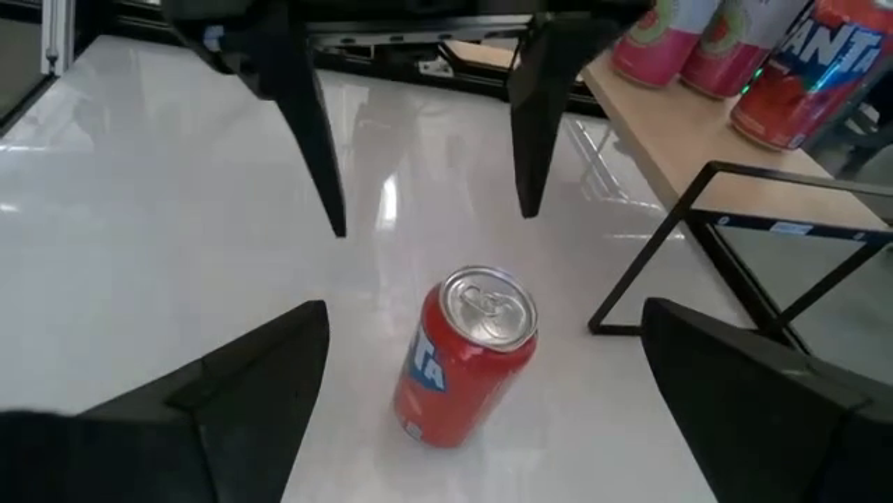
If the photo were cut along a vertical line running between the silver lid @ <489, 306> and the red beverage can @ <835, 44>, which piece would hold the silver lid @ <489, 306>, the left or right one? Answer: left
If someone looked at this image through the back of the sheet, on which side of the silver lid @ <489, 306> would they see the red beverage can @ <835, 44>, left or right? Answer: left
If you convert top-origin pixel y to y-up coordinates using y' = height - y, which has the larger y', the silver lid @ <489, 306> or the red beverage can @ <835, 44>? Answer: the red beverage can
